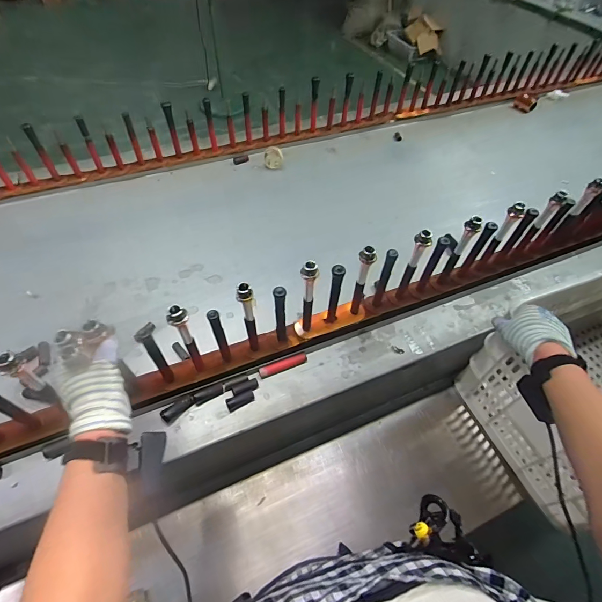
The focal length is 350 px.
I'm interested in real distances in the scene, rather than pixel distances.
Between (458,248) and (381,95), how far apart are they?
838 mm

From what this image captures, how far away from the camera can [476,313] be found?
78.3cm

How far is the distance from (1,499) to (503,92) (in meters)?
2.292

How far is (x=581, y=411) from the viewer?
432mm

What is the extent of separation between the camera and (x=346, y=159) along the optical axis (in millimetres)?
1185

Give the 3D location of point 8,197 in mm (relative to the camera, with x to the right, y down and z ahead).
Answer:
(-753, -266, 908)

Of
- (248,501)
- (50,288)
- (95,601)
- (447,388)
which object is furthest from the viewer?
(447,388)

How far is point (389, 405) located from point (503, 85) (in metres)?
1.735

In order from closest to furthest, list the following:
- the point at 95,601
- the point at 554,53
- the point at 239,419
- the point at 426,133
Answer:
1. the point at 95,601
2. the point at 239,419
3. the point at 426,133
4. the point at 554,53

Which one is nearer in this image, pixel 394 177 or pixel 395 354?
pixel 395 354

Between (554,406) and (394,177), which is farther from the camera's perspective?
(394,177)

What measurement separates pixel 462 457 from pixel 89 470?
69.7 centimetres

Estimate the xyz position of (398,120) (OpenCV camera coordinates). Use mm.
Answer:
(378, -698, 1364)

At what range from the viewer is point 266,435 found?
29.32 inches

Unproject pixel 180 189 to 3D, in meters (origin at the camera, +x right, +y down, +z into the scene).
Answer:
(-0.345, -0.321, 1.011)

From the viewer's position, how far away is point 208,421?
23.33 inches

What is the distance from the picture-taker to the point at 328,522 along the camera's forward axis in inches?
26.56

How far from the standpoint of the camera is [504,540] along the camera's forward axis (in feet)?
2.174

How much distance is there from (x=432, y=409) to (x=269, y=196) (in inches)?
29.73

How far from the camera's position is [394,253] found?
60.9 cm

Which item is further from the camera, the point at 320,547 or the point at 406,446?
the point at 406,446

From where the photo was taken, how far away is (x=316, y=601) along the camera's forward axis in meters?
0.272

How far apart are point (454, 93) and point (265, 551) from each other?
5.791ft
